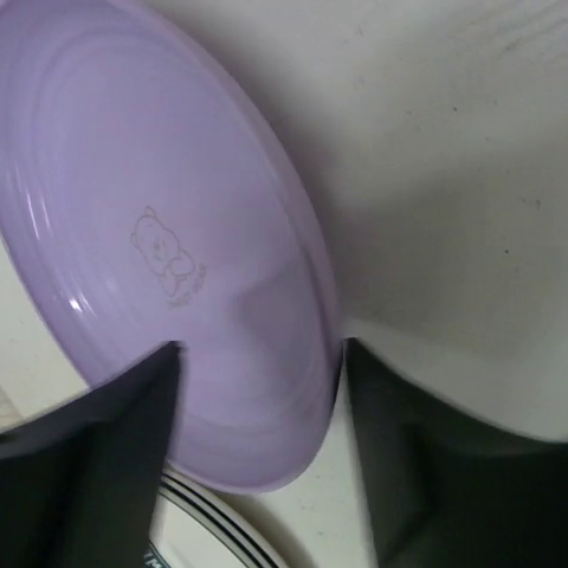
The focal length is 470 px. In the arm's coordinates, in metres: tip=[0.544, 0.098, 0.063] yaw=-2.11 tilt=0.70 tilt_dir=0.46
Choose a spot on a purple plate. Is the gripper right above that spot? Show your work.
Purple plate: pixel (152, 207)
Going straight down, the gripper lands at: (287, 327)
Offset right in the picture ≈ -0.058 m
Offset up in the picture ≈ 0.031 m
Picture right, in the arm's axes = (cos(yaw), sin(yaw)) = (cos(-2.11), sin(-2.11)) = (-0.513, -0.858)
Picture up, in the arm's axes = (-sin(yaw), cos(yaw)) = (0.858, -0.513)
Move = offset right × picture right + offset up × picture up = -0.058 × (-0.513, -0.858) + 0.031 × (0.858, -0.513) = (0.056, 0.034) m
New position = tip + move = (0.544, 0.098) + (0.056, 0.034) = (0.600, 0.132) m
Distance to move = √(0.056² + 0.034²) = 0.066 m
Lined up (within 0.02 m)? 0.066 ≥ 0.02, so no
